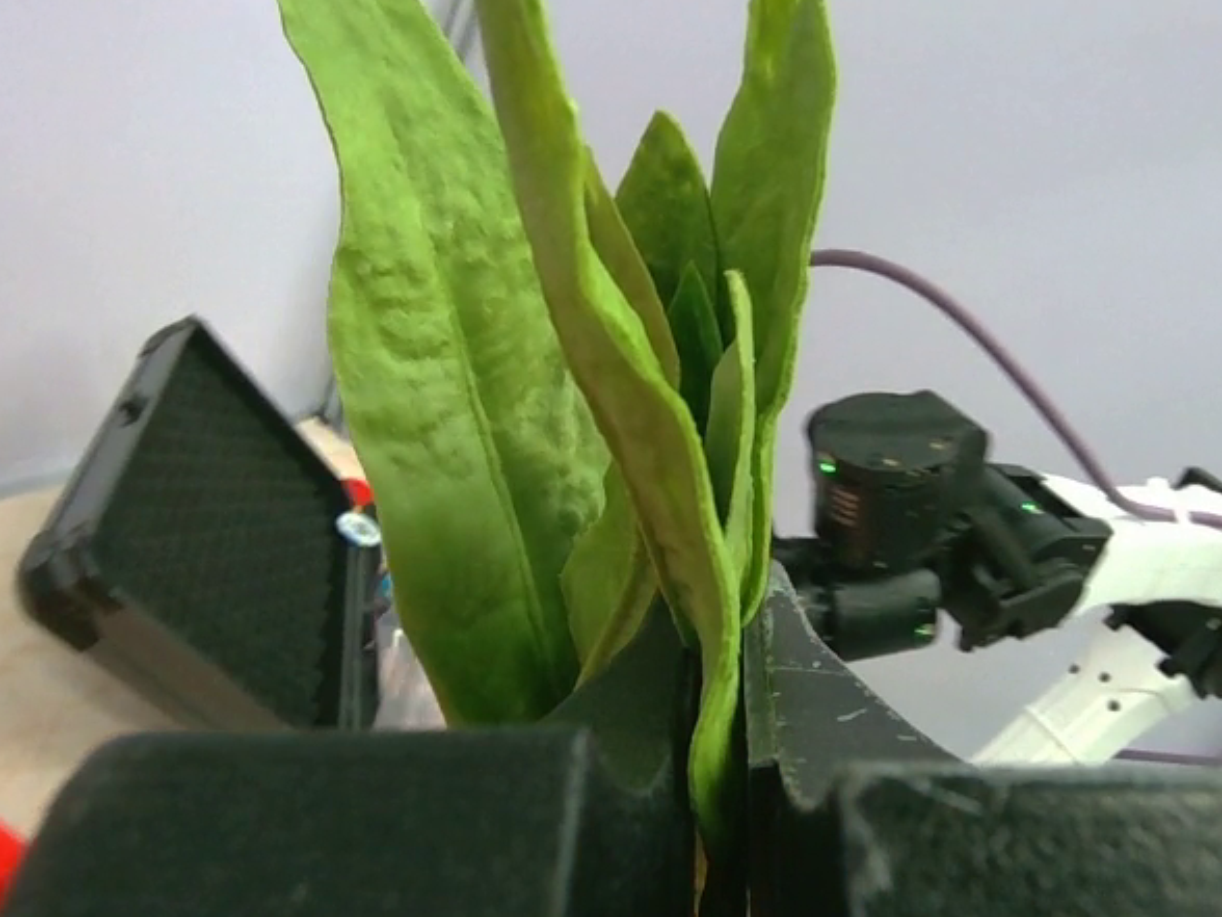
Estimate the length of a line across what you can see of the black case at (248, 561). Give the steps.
True size ≈ 22.7 cm
Endpoints: (88, 450), (370, 646)
Apparent size = sqrt((370 - 88)^2 + (646 - 450)^2) = 343 px
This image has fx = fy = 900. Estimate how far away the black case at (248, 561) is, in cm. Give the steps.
Depth = focal length * true size / apparent size = 900 * 22.7 / 343 = 59.6 cm
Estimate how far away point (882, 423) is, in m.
0.365
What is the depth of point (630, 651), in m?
0.103
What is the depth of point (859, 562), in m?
0.379
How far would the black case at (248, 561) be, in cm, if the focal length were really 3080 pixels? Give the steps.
Depth = focal length * true size / apparent size = 3080 * 22.7 / 343 = 203.8 cm
